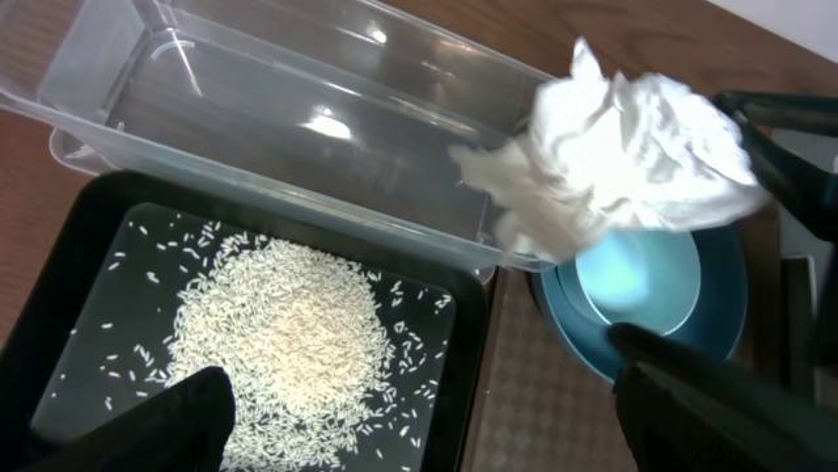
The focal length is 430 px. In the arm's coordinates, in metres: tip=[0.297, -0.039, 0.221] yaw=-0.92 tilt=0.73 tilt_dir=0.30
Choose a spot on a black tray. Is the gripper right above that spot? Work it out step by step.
Black tray: pixel (85, 295)
Going straight down, the gripper lands at: (329, 349)
Offset right in the image ≈ -0.157 m
Offset up in the image ≈ 0.033 m
Image right, in the arm's axes = (cos(yaw), sin(yaw)) = (cos(-0.92), sin(-0.92)) = (0.606, -0.796)
Image up, in the arm's axes = (-sin(yaw), cos(yaw)) = (0.796, 0.606)
Move = offset right × image right + offset up × image up = -0.157 × (0.606, -0.796) + 0.033 × (0.796, 0.606) = (-0.069, 0.145) m
New position = tip + move = (0.297, -0.039) + (-0.069, 0.145) = (0.228, 0.106) m
Distance to move = √((-0.069)² + 0.145²) = 0.161 m
Lined up (within 0.02 m)? 0.161 ≥ 0.02, so no
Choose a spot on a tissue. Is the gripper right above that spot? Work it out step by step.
Tissue: pixel (626, 159)
Going straight down, the gripper lands at: (329, 349)
Offset right in the image ≈ 0.097 m
Offset up in the image ≈ 0.081 m
Image right, in the arm's axes = (cos(yaw), sin(yaw)) = (cos(-0.92), sin(-0.92)) = (0.606, -0.796)
Image up, in the arm's axes = (-sin(yaw), cos(yaw)) = (0.796, 0.606)
Move = offset right × image right + offset up × image up = 0.097 × (0.606, -0.796) + 0.081 × (0.796, 0.606) = (0.123, -0.028) m
New position = tip + move = (0.297, -0.039) + (0.123, -0.028) = (0.420, -0.067) m
Distance to move = √(0.123² + (-0.028)²) = 0.126 m
Lined up (within 0.02 m)? 0.126 ≥ 0.02, so no
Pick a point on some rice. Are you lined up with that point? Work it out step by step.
Rice: pixel (278, 321)
Going straight down, the gripper lands at: (329, 349)
Offset right in the image ≈ -0.036 m
Offset up in the image ≈ 0.019 m
Image right, in the arm's axes = (cos(yaw), sin(yaw)) = (cos(-0.92), sin(-0.92)) = (0.606, -0.796)
Image up, in the arm's axes = (-sin(yaw), cos(yaw)) = (0.796, 0.606)
Move = offset right × image right + offset up × image up = -0.036 × (0.606, -0.796) + 0.019 × (0.796, 0.606) = (-0.007, 0.040) m
New position = tip + move = (0.297, -0.039) + (-0.007, 0.040) = (0.290, 0.001) m
Distance to move = √((-0.007)² + 0.040²) = 0.041 m
Lined up (within 0.02 m)? 0.041 ≥ 0.02, so no
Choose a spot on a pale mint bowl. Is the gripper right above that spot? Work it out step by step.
Pale mint bowl: pixel (630, 281)
Going straight down, the gripper lands at: (329, 349)
Offset right in the image ≈ 0.264 m
Offset up in the image ≈ 0.059 m
Image right, in the arm's axes = (cos(yaw), sin(yaw)) = (cos(-0.92), sin(-0.92)) = (0.606, -0.796)
Image up, in the arm's axes = (-sin(yaw), cos(yaw)) = (0.796, 0.606)
Move = offset right × image right + offset up × image up = 0.264 × (0.606, -0.796) + 0.059 × (0.796, 0.606) = (0.207, -0.174) m
New position = tip + move = (0.297, -0.039) + (0.207, -0.174) = (0.504, -0.213) m
Distance to move = √(0.207² + (-0.174)²) = 0.270 m
Lined up (within 0.02 m)? 0.270 ≥ 0.02, so no
